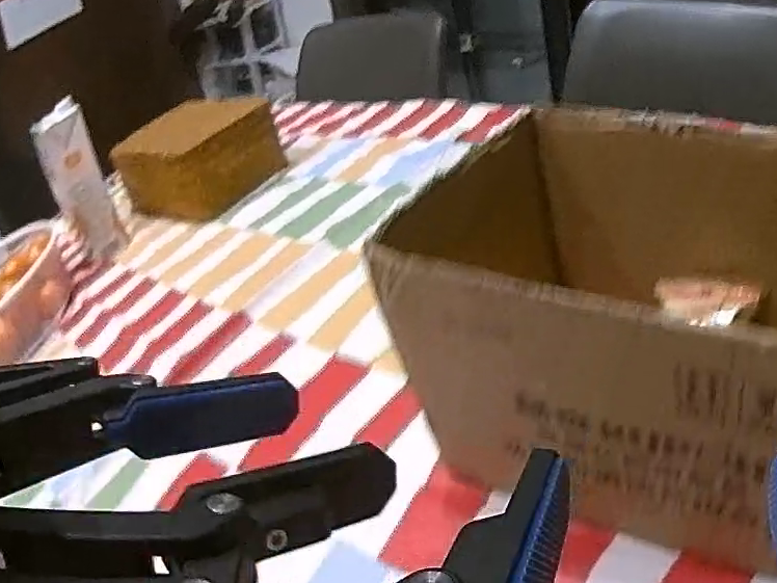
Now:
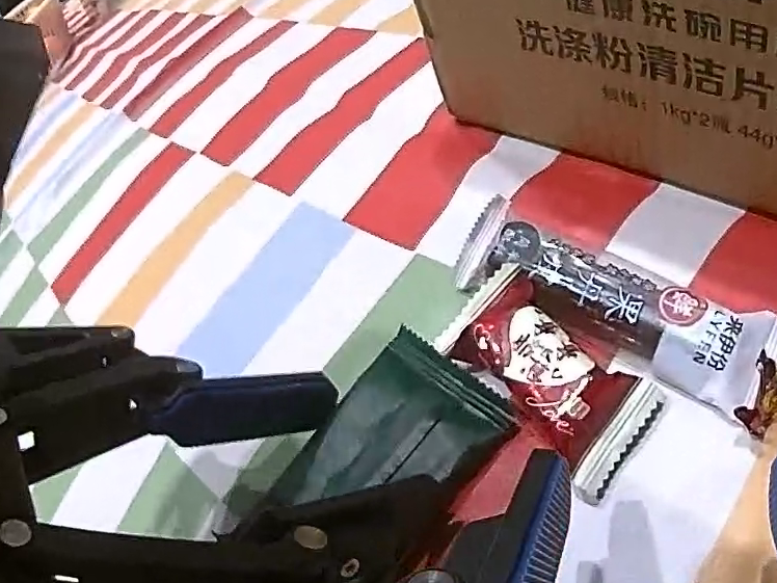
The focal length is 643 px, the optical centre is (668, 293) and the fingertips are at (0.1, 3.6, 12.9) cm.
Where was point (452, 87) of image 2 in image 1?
[446, 450]
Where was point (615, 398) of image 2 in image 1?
out of view
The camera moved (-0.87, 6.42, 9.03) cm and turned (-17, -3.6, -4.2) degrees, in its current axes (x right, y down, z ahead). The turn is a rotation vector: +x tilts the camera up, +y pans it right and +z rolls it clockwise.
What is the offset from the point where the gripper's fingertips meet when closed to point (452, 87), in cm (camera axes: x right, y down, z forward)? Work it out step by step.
Match in image 1: (446, 450)
Lens distortion: too large to triangulate
Depth by eye ≈ 23.7 cm
Right of the camera ≈ -8.7 cm
Down from the camera ≈ -8.2 cm
From the fingertips = (right, down, depth) - fingertips = (-8.7, -8.2, 23.7) - (0.1, 3.6, 12.9) = (-8.8, -11.8, 10.8) cm
Between the fingers? no
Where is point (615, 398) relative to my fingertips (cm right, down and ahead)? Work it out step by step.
Match in image 1: out of view, so can't triangulate
Depth by eye ≈ 16.9 cm
Right of the camera = (x - centre x) * depth / focal length = (615 - 668) * 16.9 / 643 = -1.4 cm
Down from the camera = (y - centre y) * depth / focal length = (398 - 293) * 16.9 / 643 = 2.8 cm
From the fingertips = (right, down, depth) - fingertips = (-1.4, 2.8, 16.9) - (0.1, 3.6, 12.9) = (-1.5, -0.8, 4.0) cm
Between the fingers? no
